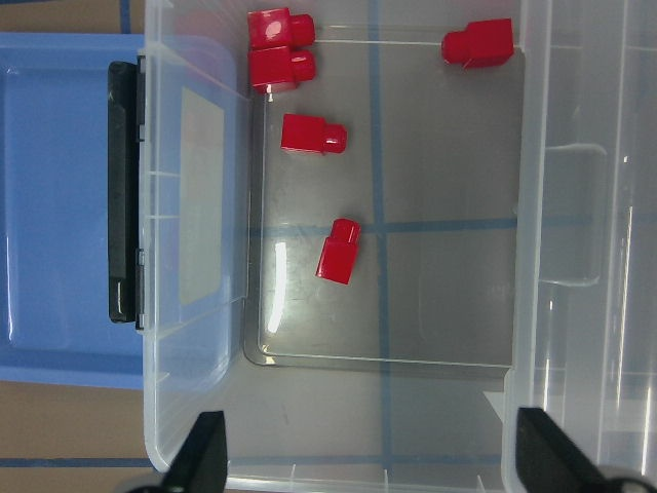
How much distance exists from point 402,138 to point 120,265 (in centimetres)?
26.8

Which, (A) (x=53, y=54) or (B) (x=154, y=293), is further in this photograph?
(A) (x=53, y=54)

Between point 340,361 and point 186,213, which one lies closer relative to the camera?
point 186,213

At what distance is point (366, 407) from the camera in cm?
48.8

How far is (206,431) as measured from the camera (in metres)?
0.14

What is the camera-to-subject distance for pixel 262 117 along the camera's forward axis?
0.45m

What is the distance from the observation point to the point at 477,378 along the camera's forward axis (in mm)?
477

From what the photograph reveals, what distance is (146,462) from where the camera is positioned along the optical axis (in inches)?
19.80

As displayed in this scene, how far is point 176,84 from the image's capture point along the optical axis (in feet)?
1.04

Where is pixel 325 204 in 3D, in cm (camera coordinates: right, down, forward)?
(-1.1, -3.9, 46.1)

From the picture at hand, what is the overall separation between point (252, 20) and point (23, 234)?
317 mm

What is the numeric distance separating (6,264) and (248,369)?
10.69 inches

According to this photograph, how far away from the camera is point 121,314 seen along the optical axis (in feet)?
1.09

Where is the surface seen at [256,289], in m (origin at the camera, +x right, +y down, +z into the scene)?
(-0.080, 0.043, 0.476)

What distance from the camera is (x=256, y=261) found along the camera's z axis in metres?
0.47

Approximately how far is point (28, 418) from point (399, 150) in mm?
473

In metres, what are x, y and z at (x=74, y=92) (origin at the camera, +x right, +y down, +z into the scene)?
(-0.262, -0.152, 0.477)

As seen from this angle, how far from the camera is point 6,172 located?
1.585 ft

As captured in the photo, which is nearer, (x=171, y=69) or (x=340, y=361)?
(x=171, y=69)

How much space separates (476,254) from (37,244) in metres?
0.44

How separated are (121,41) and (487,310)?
17.32 inches
